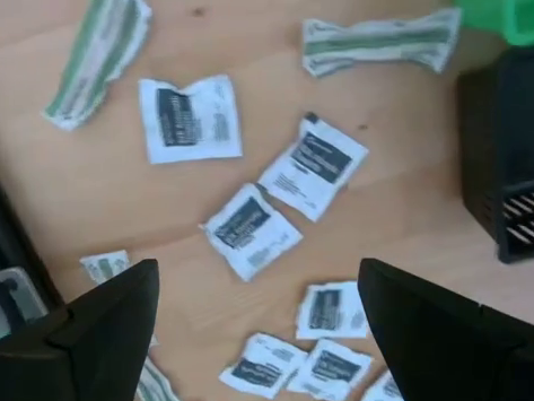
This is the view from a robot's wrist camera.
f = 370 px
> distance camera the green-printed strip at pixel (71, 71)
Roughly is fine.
8 inches
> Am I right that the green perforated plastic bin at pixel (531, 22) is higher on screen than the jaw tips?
Yes
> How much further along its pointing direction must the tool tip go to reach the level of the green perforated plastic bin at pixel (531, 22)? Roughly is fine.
3 inches
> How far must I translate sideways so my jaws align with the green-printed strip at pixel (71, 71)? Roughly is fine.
Left 4 inches
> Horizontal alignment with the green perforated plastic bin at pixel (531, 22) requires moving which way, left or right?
Right
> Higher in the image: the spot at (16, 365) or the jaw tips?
The jaw tips
